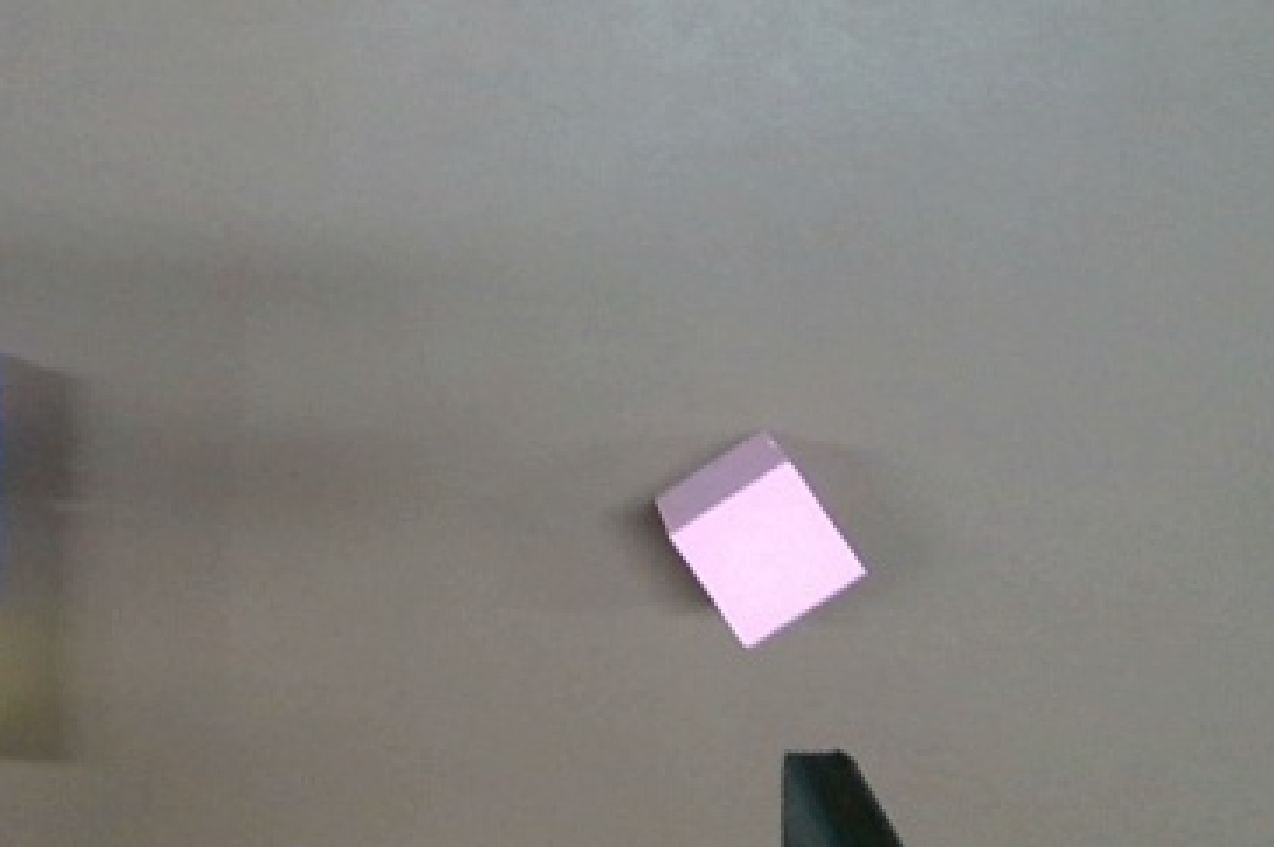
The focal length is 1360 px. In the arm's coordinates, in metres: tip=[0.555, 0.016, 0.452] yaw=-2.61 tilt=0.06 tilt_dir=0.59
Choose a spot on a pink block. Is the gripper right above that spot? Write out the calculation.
Pink block: pixel (754, 533)
Going straight down, the gripper lands at: (498, 290)
Gap right in the image ≈ 0.107 m
Gap up in the image ≈ -0.096 m
Image right, in the arm's axes = (cos(yaw), sin(yaw)) = (cos(-2.61), sin(-2.61)) = (-0.862, -0.507)
Image up, in the arm's axes = (-sin(yaw), cos(yaw)) = (0.507, -0.862)
Move = gap right × image right + gap up × image up = 0.107 × (-0.862, -0.507) + (-0.096) × (0.507, -0.862) = (-0.141, 0.029) m
Goal = tip + move = (0.555, 0.016) + (-0.141, 0.029) = (0.414, 0.045) m
Distance to move = √((-0.141)² + 0.029²) = 0.144 m
Lined up (within 0.02 m)? 0.144 ≥ 0.02, so no
